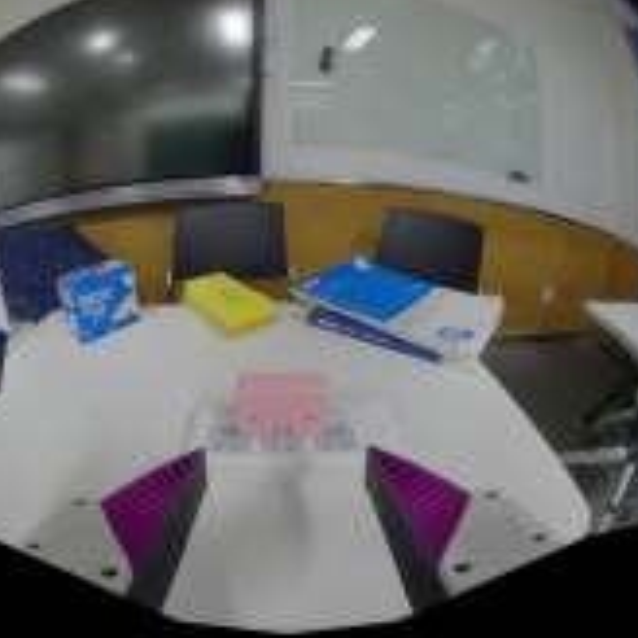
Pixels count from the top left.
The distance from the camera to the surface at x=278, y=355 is 43.3 cm.
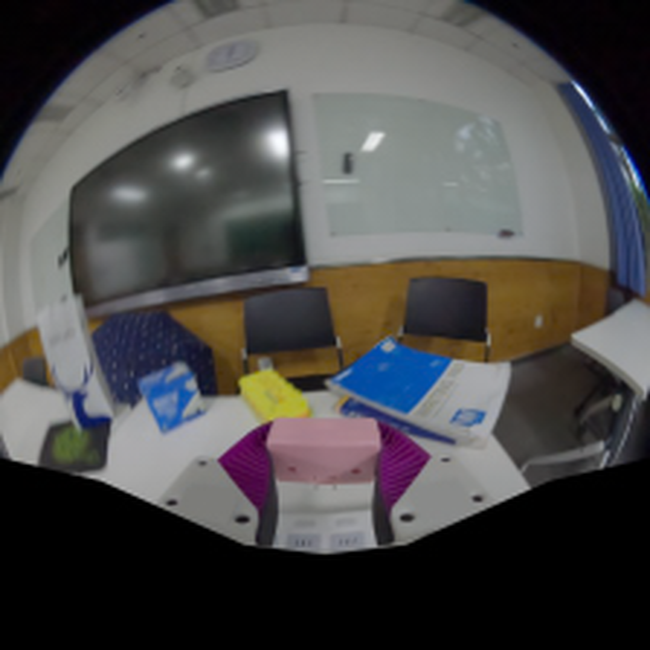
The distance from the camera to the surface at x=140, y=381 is 39.4 cm.
